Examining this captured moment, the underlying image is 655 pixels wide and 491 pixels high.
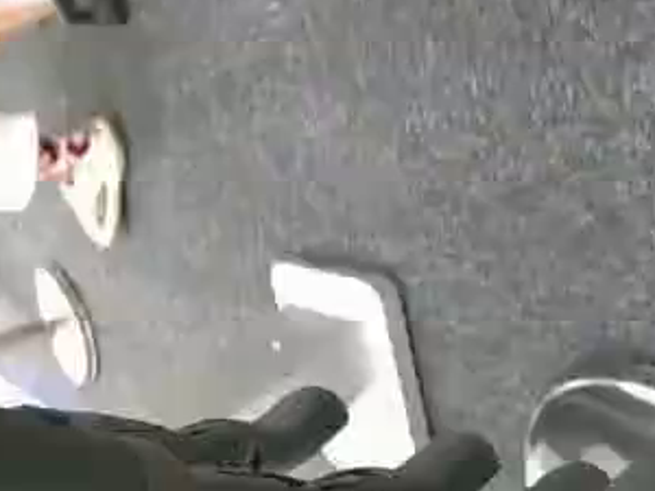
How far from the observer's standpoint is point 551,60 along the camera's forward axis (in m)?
0.70

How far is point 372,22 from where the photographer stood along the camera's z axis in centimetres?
85.6

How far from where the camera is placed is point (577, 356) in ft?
2.52

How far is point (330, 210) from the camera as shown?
99.9 centimetres

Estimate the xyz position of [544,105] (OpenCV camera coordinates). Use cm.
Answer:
(16.8, -10.8, 71.7)

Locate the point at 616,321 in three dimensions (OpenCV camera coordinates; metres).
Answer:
(0.227, 0.060, 0.722)

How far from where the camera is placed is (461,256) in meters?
0.85

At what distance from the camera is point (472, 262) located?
84.3cm

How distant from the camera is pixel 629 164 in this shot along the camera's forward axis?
668 mm

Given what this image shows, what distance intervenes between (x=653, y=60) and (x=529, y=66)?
11.5cm

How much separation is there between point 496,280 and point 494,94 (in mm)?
166

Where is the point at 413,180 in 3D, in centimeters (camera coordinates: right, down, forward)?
(8.1, -6.0, 87.3)

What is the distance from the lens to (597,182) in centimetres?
69.7

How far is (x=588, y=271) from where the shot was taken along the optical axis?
2.402ft
